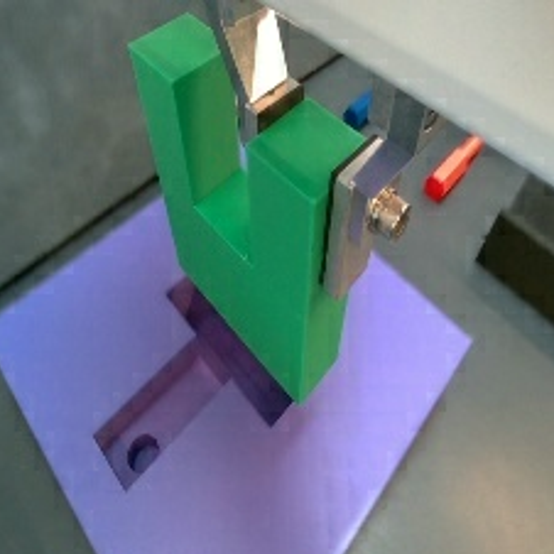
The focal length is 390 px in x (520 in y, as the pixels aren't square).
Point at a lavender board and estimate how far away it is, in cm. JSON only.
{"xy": [241, 520], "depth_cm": 20.0}
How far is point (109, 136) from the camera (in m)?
0.360
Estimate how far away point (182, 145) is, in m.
0.164
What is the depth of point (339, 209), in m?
0.120
